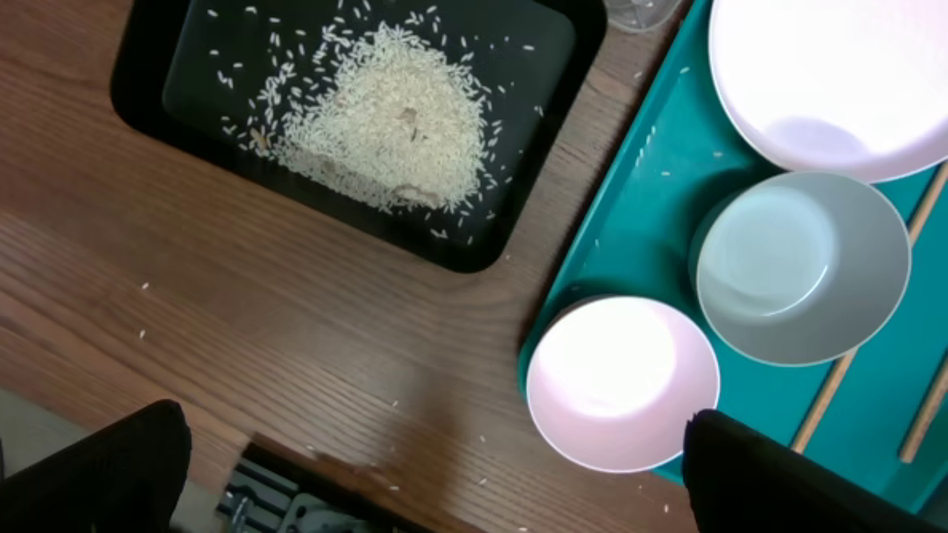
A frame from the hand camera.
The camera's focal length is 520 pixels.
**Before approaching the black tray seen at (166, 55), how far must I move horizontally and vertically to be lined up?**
left by 18.4 cm, then up by 3.6 cm

